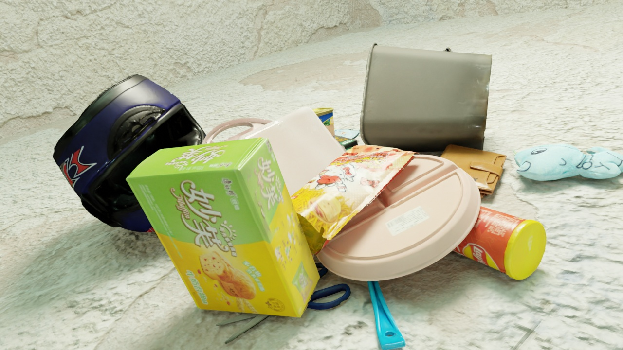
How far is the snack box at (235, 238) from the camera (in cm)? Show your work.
Edge pixels: (192, 145), (254, 313)
Real span ≈ 21.2 cm
Span in pixels = √((254 - 192)² + (313 - 145)²) = 179 px
Focal length ≈ 450 px
Depth = focal length × real span / span in pixels = 450 × 21.2 / 179 = 53.3 cm
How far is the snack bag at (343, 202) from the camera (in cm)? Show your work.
Edge pixels: (310, 249), (413, 151)
Real span ≈ 19.3 cm
Span in pixels = √((413 - 310)² + (249 - 151)²) = 142 px
Depth = focal length × real span / span in pixels = 450 × 19.3 / 142 = 61.2 cm
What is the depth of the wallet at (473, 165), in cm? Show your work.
Edge pixels: (440, 156), (502, 171)
Real span ≈ 10.9 cm
Span in pixels = √((502 - 440)² + (171 - 156)²) = 64 px
Depth = focal length × real span / span in pixels = 450 × 10.9 / 64 = 76.6 cm
